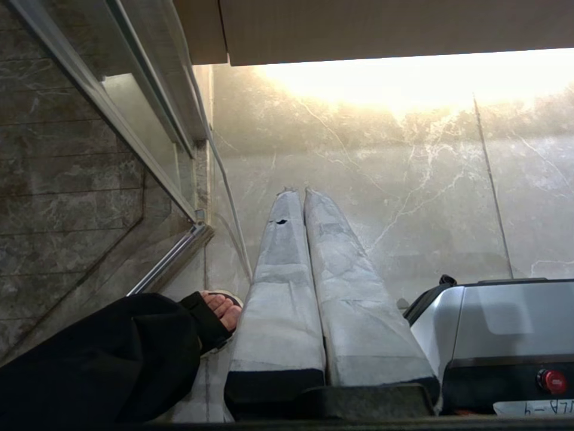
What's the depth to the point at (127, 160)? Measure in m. Around 0.689m
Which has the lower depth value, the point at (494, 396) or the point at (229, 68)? The point at (494, 396)
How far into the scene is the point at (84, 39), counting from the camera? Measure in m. Around 0.280m
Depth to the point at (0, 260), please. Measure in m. Around 0.609m
